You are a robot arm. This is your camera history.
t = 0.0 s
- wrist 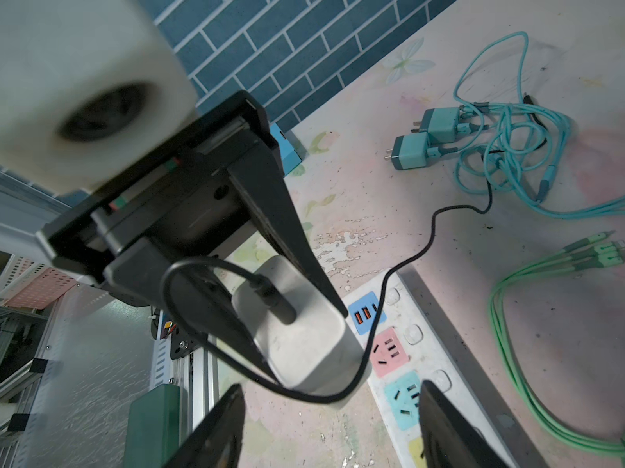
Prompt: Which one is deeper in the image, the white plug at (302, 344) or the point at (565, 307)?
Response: the point at (565, 307)

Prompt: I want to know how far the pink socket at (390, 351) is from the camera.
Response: 24.7 cm

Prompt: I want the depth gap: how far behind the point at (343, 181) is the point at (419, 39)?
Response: 8.0 cm

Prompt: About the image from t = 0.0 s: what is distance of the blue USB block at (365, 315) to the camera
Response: 28.0 cm

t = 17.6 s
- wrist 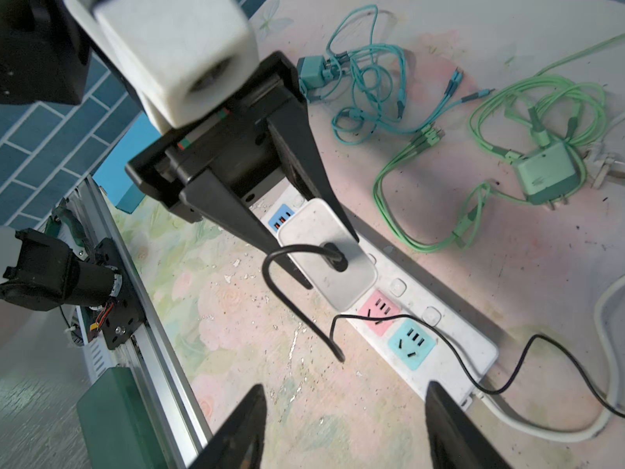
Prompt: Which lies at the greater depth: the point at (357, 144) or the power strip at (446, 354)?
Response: the point at (357, 144)

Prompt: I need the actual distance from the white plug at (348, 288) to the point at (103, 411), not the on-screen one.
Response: 42.3 cm

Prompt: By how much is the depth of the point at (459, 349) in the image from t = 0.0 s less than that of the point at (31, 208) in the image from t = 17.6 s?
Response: 38.8 cm

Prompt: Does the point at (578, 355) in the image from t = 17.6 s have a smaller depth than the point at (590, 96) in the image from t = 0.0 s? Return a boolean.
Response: true

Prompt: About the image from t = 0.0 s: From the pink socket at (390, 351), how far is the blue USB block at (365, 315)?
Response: 4.5 cm

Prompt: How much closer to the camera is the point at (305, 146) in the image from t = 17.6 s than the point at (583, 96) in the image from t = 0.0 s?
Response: 15.6 cm

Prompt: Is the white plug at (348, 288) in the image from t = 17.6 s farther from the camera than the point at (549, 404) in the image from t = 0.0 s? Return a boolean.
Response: false

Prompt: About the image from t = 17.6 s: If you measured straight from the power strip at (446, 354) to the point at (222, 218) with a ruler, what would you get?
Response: 22.0 cm

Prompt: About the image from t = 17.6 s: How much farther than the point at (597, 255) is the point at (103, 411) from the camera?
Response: 14.6 cm

